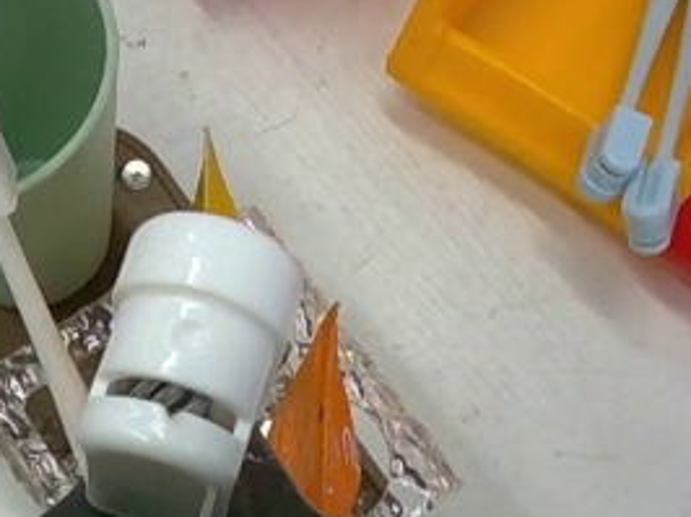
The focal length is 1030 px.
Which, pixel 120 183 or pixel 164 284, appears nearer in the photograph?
pixel 164 284

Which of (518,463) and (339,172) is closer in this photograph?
(518,463)

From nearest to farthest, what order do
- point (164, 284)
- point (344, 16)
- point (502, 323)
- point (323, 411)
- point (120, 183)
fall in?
point (164, 284) → point (323, 411) → point (120, 183) → point (502, 323) → point (344, 16)

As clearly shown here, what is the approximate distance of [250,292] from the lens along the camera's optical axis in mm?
81

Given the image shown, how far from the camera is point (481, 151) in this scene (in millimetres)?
429

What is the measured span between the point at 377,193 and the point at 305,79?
59 millimetres

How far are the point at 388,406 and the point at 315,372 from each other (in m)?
0.07

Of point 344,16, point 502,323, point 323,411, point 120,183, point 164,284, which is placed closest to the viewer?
point 164,284

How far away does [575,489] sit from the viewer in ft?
1.27

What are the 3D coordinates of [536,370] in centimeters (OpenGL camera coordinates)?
(7.2, -4.3, -40.1)

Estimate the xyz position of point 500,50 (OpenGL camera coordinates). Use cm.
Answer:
(6.2, 8.5, -43.9)

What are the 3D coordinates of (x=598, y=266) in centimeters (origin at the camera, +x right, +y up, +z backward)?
(9.8, -0.4, -41.8)

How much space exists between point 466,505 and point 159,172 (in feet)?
0.55

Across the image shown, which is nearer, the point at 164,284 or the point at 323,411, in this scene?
the point at 164,284

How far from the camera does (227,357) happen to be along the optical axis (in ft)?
0.26

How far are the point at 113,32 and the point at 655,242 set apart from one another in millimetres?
201

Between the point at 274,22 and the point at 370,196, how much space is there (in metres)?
0.09

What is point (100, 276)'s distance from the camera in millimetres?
369

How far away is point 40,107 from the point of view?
33.2cm

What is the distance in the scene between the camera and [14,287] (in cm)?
24.5

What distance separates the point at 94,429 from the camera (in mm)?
76

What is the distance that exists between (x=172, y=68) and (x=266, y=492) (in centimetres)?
34.2

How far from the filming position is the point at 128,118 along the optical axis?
16.51 inches
